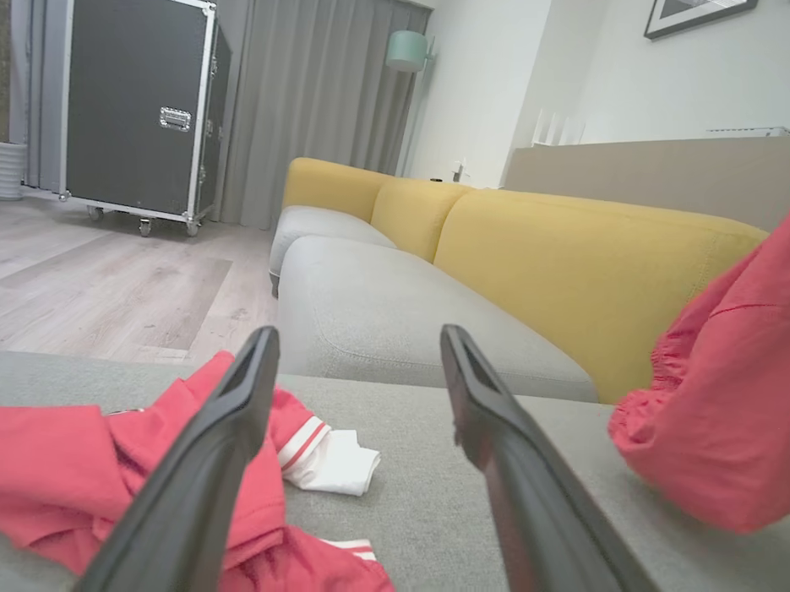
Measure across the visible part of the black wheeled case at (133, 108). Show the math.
True span ~ 73.1 cm
Edges: (63, 104), (207, 114)
Span in pixels = sqrt((207 - 63)**2 + (114 - 104)**2) = 144 px
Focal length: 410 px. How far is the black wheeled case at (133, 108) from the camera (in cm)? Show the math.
Depth = focal length * true span / span in pixels = 410 * 73.1 / 144 = 208.1 cm
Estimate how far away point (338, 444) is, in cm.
31.2
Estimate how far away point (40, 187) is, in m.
3.140
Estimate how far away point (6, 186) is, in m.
2.480
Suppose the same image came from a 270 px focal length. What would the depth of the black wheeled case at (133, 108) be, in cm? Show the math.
Depth = focal length * true span / span in pixels = 270 * 73.1 / 144 = 137.1 cm
